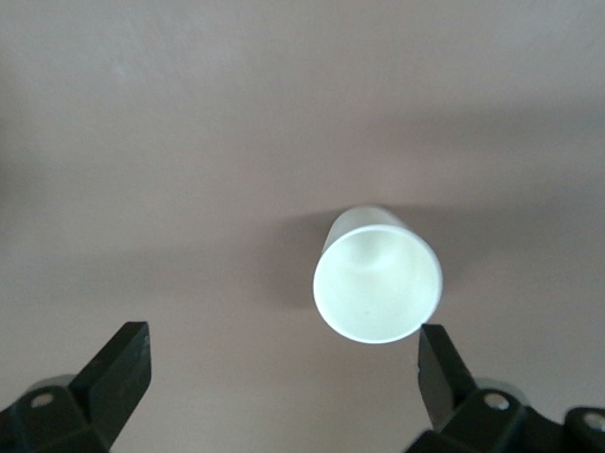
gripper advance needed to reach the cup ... 183 mm
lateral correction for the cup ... right: 60 mm
